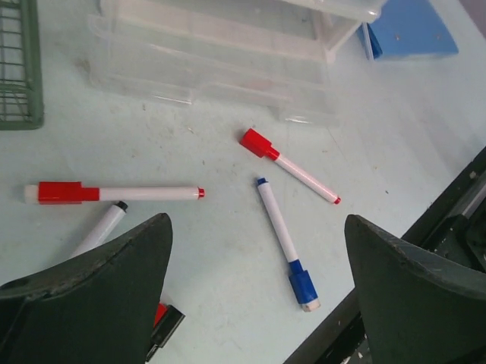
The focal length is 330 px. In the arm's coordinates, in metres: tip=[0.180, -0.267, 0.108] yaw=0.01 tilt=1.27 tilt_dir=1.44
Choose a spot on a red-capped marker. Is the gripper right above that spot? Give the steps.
Red-capped marker: pixel (254, 142)
Where the gripper would land: (198, 253)
Error right in the picture: about 0.039 m
Error up in the picture: about 0.093 m
Picture right, in the arm's axes = (cos(yaw), sin(yaw)) = (cos(0.01), sin(0.01)) = (1.000, 0.010)
Picture up, in the arm's axes = (-sin(yaw), cos(yaw)) = (-0.010, 1.000)
Move = error right * picture right + error up * picture up = 0.039 * (1.000, 0.010) + 0.093 * (-0.010, 1.000) = (0.038, 0.093) m
Goal = tip + move = (0.180, -0.267) + (0.038, 0.093) = (0.218, -0.174) m
Distance to move = sqrt(0.038^2 + 0.093^2) = 0.100 m
Lined up (within 0.02 m)? 0.100 >= 0.02, so no
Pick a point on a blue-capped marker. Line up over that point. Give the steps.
Blue-capped marker: pixel (299, 277)
Where the gripper would land: (198, 253)
Error right in the picture: about 0.079 m
Error up in the picture: about -0.016 m
Picture right, in the arm's axes = (cos(yaw), sin(yaw)) = (cos(0.01), sin(0.01)) = (1.000, 0.010)
Picture up, in the arm's axes = (-sin(yaw), cos(yaw)) = (-0.010, 1.000)
Move = error right * picture right + error up * picture up = 0.079 * (1.000, 0.010) + (-0.016) * (-0.010, 1.000) = (0.079, -0.015) m
Goal = tip + move = (0.180, -0.267) + (0.079, -0.015) = (0.259, -0.282) m
Distance to move = sqrt(0.079^2 + (-0.015)^2) = 0.080 m
Lined up to begin with (within 0.02 m)? 0.080 >= 0.02, so no
